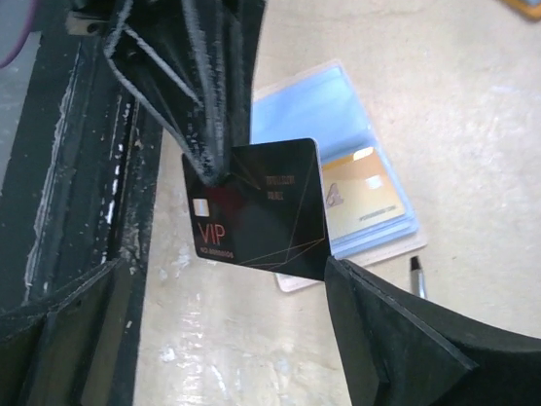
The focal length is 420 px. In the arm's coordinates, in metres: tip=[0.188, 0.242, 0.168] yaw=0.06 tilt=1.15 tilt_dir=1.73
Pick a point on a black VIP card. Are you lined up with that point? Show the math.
Black VIP card: at (261, 217)
Spot straight below the gripper: (250, 265)
Offset right in the picture ≈ 0.008 m
Offset up in the picture ≈ 0.018 m
Picture right, in the arm's axes = (cos(yaw), sin(yaw)) = (cos(0.06), sin(0.06)) = (0.998, 0.060)
Picture up, in the arm's axes = (-sin(yaw), cos(yaw)) = (-0.060, 0.998)
Move = offset right × picture right + offset up × picture up = 0.008 × (0.998, 0.060) + 0.018 × (-0.060, 0.998) = (0.007, 0.018) m
Target = tip + move = (0.188, 0.242) + (0.007, 0.018) = (0.195, 0.260) m
Length of the move = √(0.007² + 0.018²) = 0.019 m
Lined up (within 0.02 m)? 0.019 < 0.02, so yes
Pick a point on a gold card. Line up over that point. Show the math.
Gold card: at (363, 198)
Spot straight below the gripper: (250, 265)
Offset right in the picture ≈ 0.059 m
Offset up in the picture ≈ 0.055 m
Picture right, in the arm's axes = (cos(yaw), sin(yaw)) = (cos(0.06), sin(0.06)) = (0.998, 0.060)
Picture up, in the arm's axes = (-sin(yaw), cos(yaw)) = (-0.060, 0.998)
Move = offset right × picture right + offset up × picture up = 0.059 × (0.998, 0.060) + 0.055 × (-0.060, 0.998) = (0.056, 0.058) m
Target = tip + move = (0.188, 0.242) + (0.056, 0.058) = (0.244, 0.300) m
Length of the move = √(0.056² + 0.058²) = 0.081 m
Lined up before the move (within 0.02 m)? 0.081 ≥ 0.02, so no
